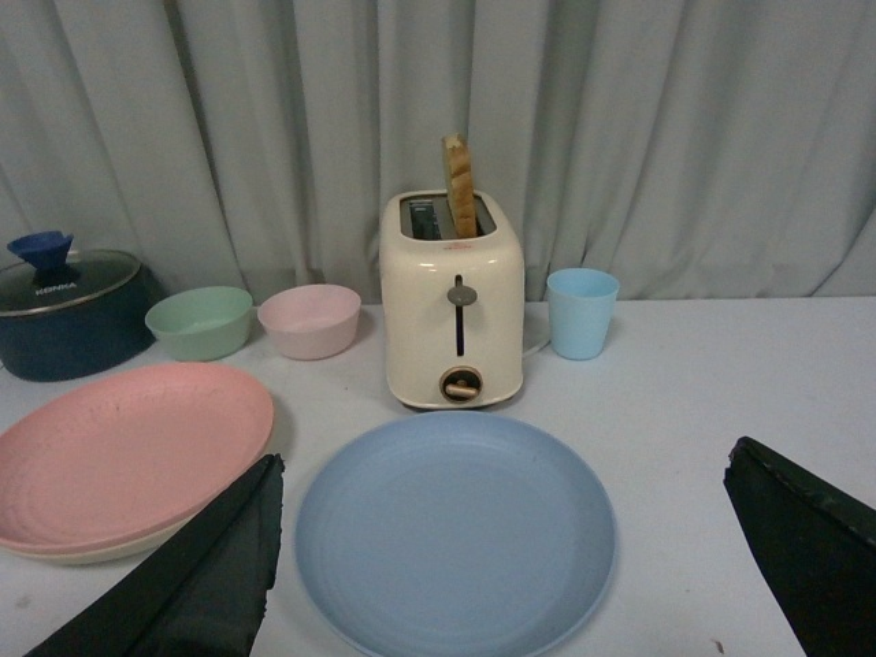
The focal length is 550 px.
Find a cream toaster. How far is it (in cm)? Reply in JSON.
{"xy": [452, 290], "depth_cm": 44.2}
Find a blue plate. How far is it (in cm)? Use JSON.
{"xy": [455, 533], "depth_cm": 39.4}
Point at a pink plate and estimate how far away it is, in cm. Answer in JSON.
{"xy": [119, 459], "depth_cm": 46.8}
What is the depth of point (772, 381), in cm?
56.0
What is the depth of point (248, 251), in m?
0.673
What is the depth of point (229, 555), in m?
0.081
